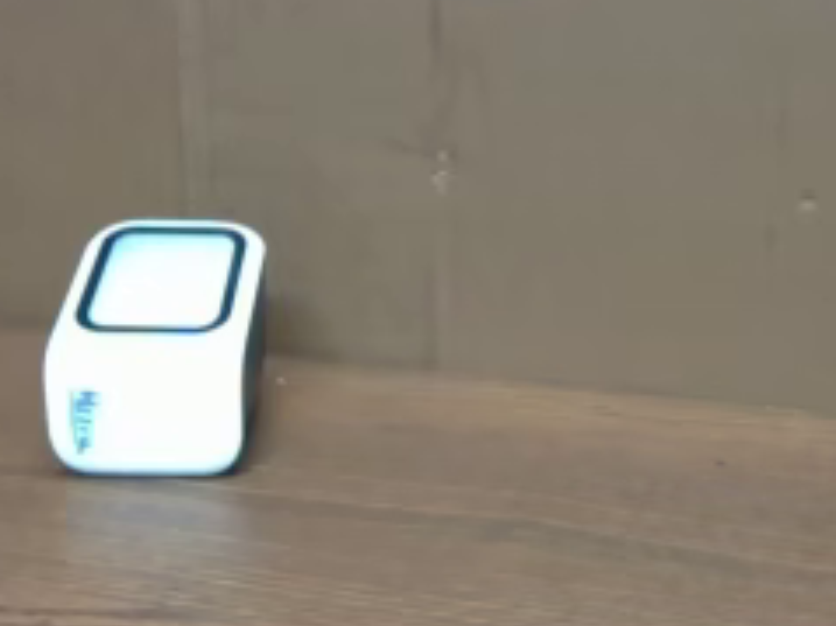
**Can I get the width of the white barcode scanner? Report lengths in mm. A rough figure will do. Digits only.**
95

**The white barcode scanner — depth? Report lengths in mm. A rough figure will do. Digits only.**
508

